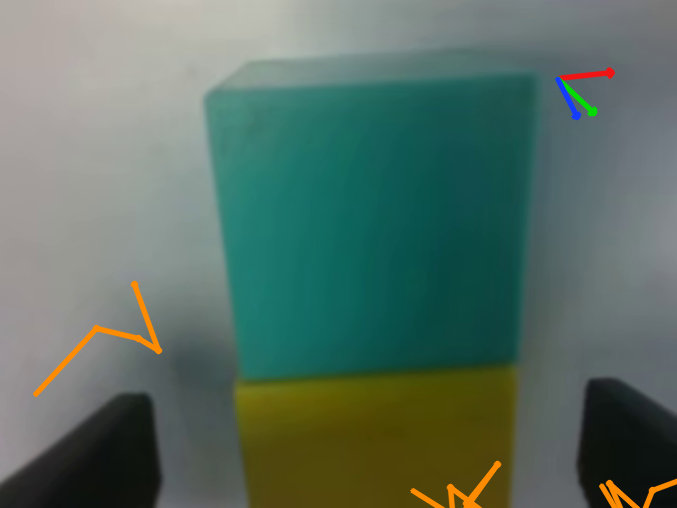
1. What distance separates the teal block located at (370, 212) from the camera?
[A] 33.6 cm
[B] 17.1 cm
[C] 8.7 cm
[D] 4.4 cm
[C]
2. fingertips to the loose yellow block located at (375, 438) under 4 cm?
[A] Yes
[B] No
[A]
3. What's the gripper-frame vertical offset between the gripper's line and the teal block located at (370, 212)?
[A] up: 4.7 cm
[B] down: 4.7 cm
[A]
